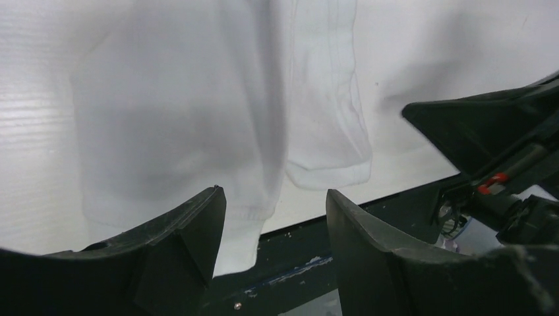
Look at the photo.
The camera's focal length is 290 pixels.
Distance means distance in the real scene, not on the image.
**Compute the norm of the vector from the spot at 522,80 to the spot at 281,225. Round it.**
That's roughly 0.40 metres.

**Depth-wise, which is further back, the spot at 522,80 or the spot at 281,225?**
The spot at 522,80.

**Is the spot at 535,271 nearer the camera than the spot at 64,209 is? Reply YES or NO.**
YES.

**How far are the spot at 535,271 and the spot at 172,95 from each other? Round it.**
Looks like 0.19 metres.

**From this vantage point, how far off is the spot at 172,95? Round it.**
Somewhere near 0.19 metres.

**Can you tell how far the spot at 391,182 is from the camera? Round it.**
I'd say 0.36 metres.

